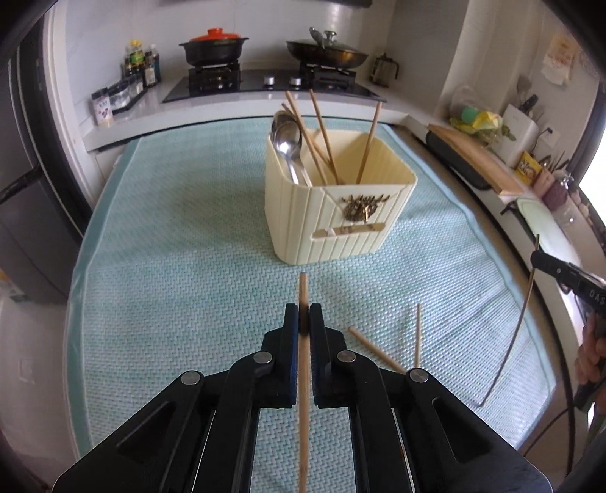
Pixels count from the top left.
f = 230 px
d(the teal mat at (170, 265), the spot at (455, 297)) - 16.3 inches.
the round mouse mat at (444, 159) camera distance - Round mouse mat not visible.
